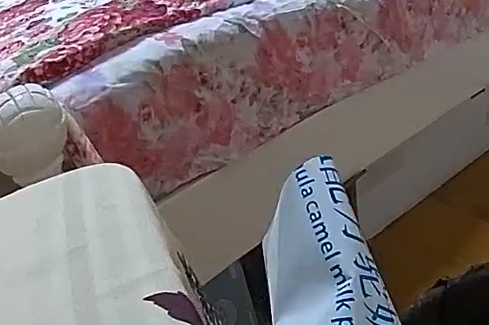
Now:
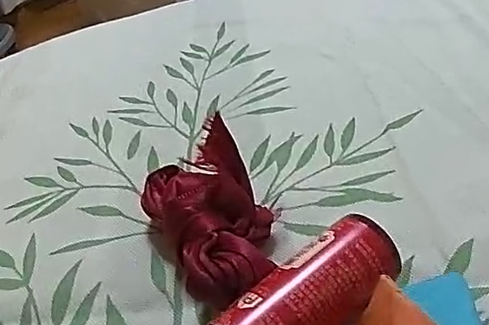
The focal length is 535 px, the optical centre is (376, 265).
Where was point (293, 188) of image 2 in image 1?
out of view
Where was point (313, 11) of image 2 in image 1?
out of view
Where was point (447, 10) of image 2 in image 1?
[66, 241]
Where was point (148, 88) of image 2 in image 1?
out of view
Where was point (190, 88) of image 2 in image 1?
out of view
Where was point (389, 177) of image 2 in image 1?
out of view
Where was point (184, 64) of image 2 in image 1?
out of view
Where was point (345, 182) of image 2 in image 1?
out of view
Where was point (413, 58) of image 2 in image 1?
out of view
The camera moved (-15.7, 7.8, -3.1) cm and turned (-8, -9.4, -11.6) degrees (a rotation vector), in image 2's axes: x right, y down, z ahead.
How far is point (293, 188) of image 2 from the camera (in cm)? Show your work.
Same point in image 1: out of view, so can't triangulate
Estimated depth ≈ 18.6 cm
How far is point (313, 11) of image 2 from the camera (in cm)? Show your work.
Same point in image 1: out of view, so can't triangulate
Estimated depth ≈ 29.4 cm
